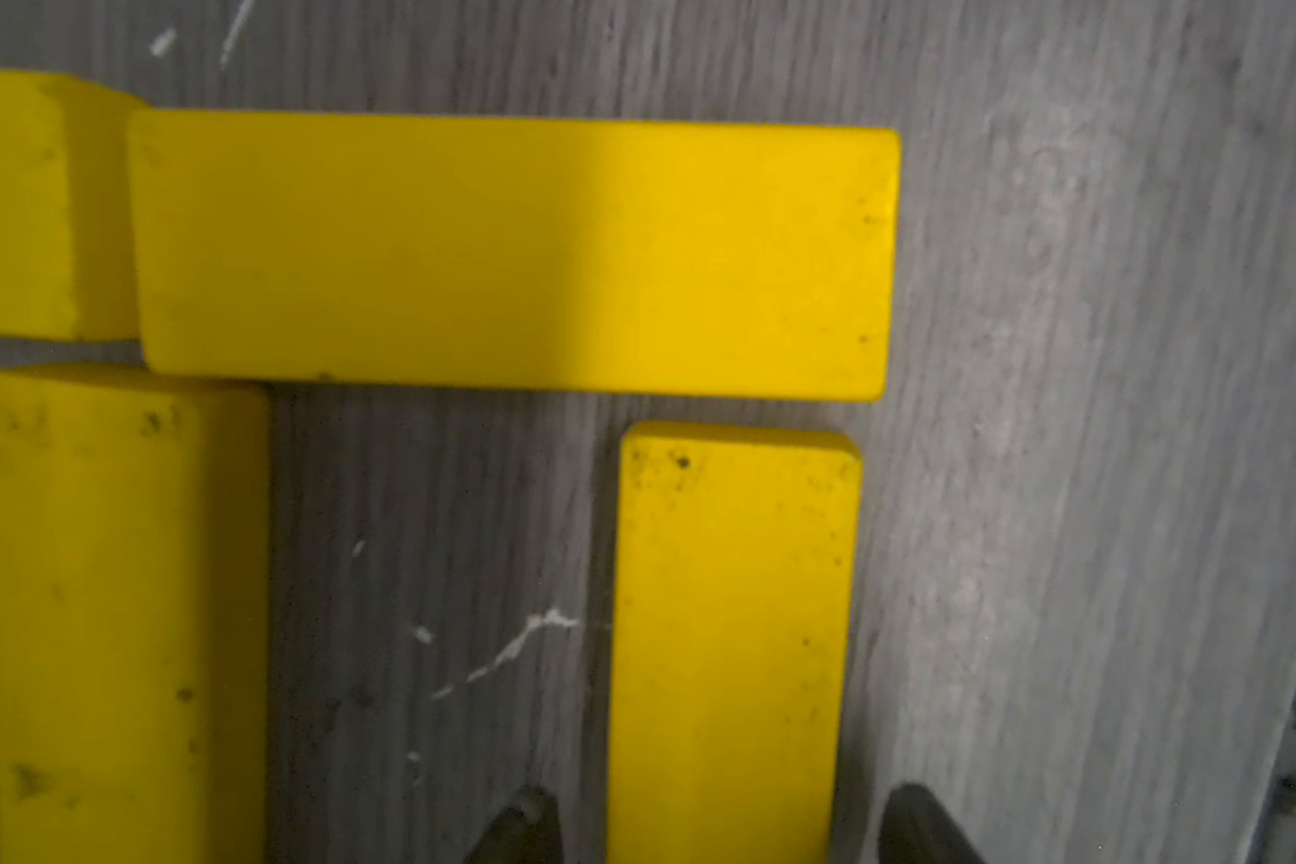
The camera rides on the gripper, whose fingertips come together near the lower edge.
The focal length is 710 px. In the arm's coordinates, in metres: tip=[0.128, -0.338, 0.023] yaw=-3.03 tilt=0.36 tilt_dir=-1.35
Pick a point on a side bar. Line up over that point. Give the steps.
Side bar: pixel (516, 260)
Spot straight below the gripper: (705, 831)
Gap right in the image: about -0.021 m
Gap up in the image: about 0.070 m
Image right, in the arm's axes = (cos(yaw), sin(yaw)) = (cos(-3.03), sin(-3.03)) = (-0.994, -0.111)
Image up, in the arm's axes = (-sin(yaw), cos(yaw)) = (0.111, -0.994)
Move = gap right * image right + gap up * image up = -0.021 * (-0.994, -0.111) + 0.070 * (0.111, -0.994) = (0.029, -0.067) m
Target = tip + move = (0.128, -0.338) + (0.029, -0.067) = (0.157, -0.405) m
Length of the move = sqrt(0.029^2 + (-0.067)^2) = 0.073 m
Lined up before moving (within 0.02 m)? 0.073 >= 0.02, so no
